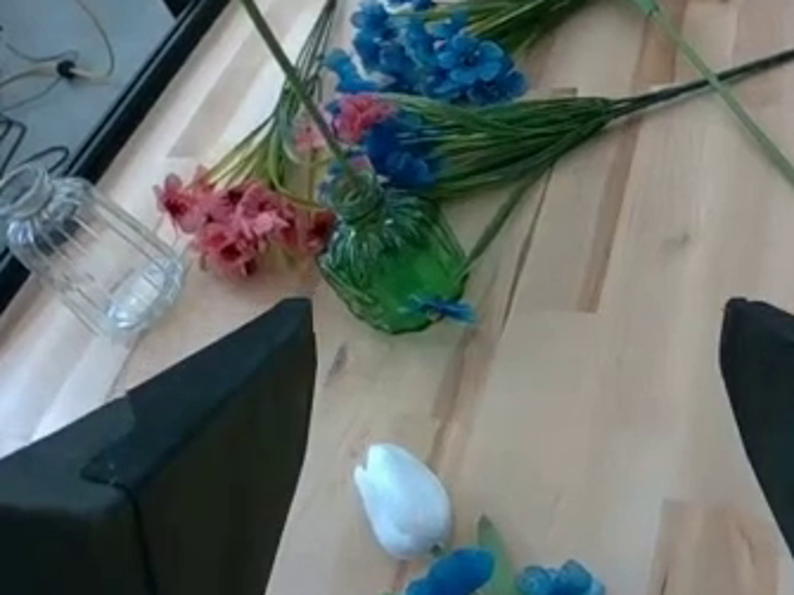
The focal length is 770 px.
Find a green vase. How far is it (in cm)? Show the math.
Position in the image: (394, 259)
Endpoints: (331, 235), (460, 289)
Size in pixels = √((460 - 331)² + (289 - 235)²) = 140 px
Actual size ≈ 7.0 cm
Depth = focal length · actual size / size in pixels = 770 · 7.0 / 140 = 38.5 cm
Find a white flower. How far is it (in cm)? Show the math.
Position in the image: (406, 501)
Endpoints: (367, 515), (437, 480)
Size in pixels = √((437 - 367)² + (515 - 480)²) = 78 px
Actual size ≈ 3.1 cm
Depth = focal length · actual size / size in pixels = 770 · 3.1 / 78 = 30.6 cm
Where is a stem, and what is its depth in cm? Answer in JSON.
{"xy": [664, 22], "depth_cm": 47.4}
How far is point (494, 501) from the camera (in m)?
0.32
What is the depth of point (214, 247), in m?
0.44
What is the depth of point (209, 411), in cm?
7.2
